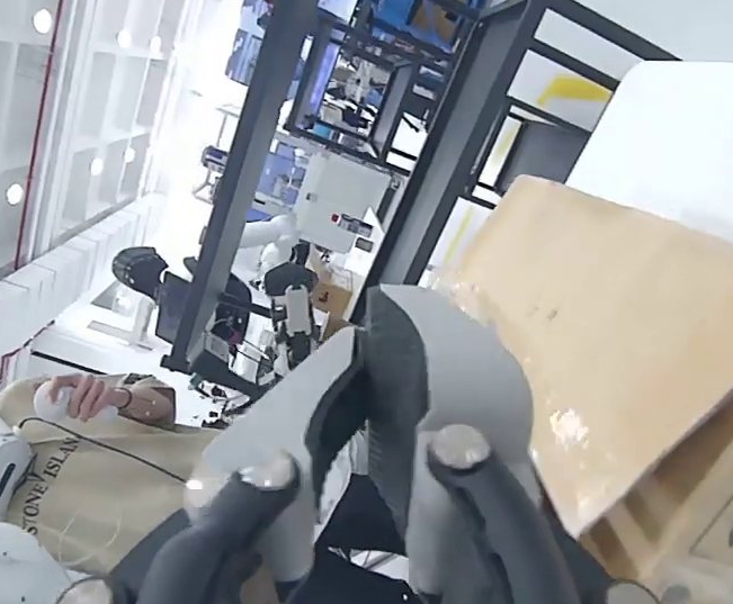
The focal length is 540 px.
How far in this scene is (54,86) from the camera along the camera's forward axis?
525.7 centimetres

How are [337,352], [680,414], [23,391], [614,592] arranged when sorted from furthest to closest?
1. [23,391]
2. [680,414]
3. [337,352]
4. [614,592]

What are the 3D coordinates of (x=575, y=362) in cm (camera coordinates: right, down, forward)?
(10.3, 3.3, 26.7)

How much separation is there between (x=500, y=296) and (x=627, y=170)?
315mm

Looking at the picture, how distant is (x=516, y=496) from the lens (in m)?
0.080

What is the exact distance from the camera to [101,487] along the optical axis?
104.4 cm

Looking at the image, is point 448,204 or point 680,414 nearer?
point 680,414

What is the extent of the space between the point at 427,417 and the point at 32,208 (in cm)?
653.7

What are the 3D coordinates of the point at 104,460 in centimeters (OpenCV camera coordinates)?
(-51.0, 31.5, 106.8)

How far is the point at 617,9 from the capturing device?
2.196 m

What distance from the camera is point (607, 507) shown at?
209mm

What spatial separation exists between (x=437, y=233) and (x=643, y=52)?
1.414 ft

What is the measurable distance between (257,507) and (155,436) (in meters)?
1.120

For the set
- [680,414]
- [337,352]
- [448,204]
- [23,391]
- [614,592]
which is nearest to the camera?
[614,592]

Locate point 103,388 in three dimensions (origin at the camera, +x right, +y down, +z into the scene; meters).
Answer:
(-0.558, 0.192, 1.163)

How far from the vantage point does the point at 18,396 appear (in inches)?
45.35

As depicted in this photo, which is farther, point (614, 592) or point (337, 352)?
point (337, 352)

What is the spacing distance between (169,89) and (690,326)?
6.967 meters

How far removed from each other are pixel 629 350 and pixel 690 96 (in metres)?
0.409

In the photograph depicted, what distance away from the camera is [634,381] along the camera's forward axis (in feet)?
0.734

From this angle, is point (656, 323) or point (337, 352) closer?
point (337, 352)

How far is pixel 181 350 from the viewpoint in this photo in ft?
3.168

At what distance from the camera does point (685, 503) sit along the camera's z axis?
0.189m
